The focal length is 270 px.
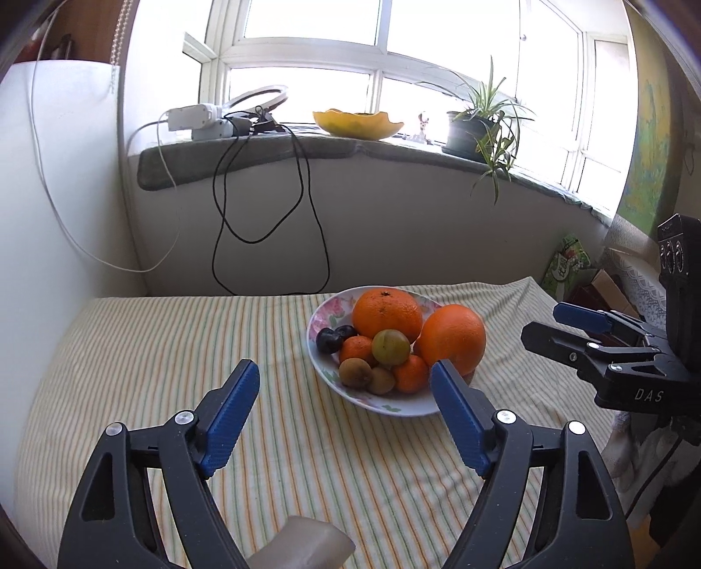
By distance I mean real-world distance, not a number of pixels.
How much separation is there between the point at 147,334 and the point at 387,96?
129.2 centimetres

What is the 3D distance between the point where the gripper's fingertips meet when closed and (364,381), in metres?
0.10

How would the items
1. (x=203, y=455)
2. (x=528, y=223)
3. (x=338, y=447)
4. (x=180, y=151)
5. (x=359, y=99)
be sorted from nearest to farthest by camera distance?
(x=203, y=455) → (x=338, y=447) → (x=180, y=151) → (x=528, y=223) → (x=359, y=99)

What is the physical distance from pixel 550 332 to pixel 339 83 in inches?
50.04

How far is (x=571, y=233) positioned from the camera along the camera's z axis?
2.168 ft

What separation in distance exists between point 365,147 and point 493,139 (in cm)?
26.0

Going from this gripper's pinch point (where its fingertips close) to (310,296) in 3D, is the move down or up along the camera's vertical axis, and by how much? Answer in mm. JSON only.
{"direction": "up", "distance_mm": 28}

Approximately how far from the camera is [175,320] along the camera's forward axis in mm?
289

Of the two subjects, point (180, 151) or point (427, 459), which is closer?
point (427, 459)

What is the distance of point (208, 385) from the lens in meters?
0.23

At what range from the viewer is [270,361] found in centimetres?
26.3

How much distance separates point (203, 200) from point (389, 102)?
3.428 ft

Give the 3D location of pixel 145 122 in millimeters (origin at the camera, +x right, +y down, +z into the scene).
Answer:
(-431, -365, 373)

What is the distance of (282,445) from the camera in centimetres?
19.3

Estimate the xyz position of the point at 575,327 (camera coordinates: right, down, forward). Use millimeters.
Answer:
(200, 31, 169)

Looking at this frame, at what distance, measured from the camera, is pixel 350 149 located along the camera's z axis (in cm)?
43.6

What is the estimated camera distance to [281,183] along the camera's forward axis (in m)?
0.44

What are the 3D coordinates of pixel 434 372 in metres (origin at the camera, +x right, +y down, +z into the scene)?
(0.039, 0.035, 0.110)

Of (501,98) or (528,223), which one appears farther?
(501,98)

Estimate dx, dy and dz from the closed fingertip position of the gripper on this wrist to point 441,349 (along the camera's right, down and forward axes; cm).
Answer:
(8.1, 1.4, 8.2)

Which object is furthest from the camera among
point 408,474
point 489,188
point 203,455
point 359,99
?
point 359,99

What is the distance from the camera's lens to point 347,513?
14.8 centimetres

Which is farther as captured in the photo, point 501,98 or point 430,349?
point 501,98

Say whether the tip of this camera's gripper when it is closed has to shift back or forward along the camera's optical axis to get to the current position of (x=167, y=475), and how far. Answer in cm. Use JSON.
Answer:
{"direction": "back", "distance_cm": 8.5}

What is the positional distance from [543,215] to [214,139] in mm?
846

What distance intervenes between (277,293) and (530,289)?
0.52m

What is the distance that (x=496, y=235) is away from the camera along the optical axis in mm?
618
